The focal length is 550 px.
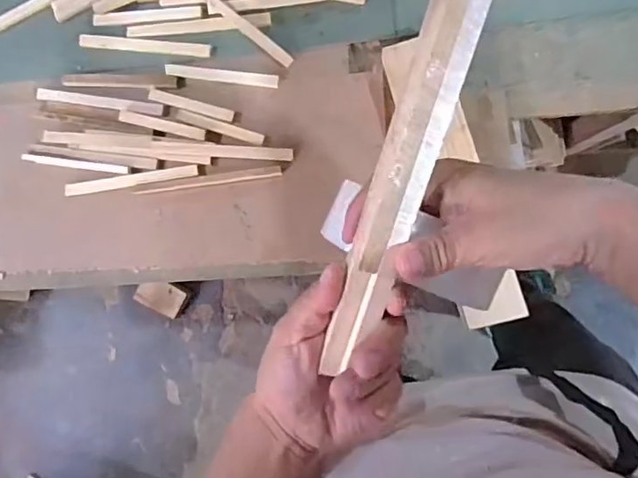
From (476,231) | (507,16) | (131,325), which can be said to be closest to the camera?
(476,231)

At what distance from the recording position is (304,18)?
62.2 cm

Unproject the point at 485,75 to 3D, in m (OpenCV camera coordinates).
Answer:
(0.182, -0.181, 0.609)

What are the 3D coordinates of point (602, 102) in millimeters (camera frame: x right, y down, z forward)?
(311, -152, 625)

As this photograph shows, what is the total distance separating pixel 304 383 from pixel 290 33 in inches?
16.70

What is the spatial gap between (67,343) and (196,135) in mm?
1127

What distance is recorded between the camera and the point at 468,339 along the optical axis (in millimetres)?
1344

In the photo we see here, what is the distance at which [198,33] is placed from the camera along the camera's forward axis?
2.060 feet

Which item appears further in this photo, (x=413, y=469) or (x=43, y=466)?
(x=43, y=466)

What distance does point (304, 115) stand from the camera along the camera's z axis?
62.6cm

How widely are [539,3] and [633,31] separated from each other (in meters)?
0.107

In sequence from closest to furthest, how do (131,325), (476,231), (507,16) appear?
(476,231), (507,16), (131,325)

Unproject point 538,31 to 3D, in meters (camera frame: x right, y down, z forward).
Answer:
(0.239, -0.228, 0.605)

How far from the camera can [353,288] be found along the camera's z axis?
0.348 meters

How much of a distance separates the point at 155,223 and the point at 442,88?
1.410ft

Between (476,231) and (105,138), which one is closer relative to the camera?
(476,231)

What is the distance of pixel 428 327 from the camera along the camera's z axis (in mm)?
1389

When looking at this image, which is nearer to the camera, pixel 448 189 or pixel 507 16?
pixel 448 189

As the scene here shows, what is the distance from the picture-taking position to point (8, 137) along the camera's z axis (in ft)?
2.108

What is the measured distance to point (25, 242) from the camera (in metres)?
0.653

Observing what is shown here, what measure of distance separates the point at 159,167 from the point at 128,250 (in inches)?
4.26

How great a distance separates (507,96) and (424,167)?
348mm

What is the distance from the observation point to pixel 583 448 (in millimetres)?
402
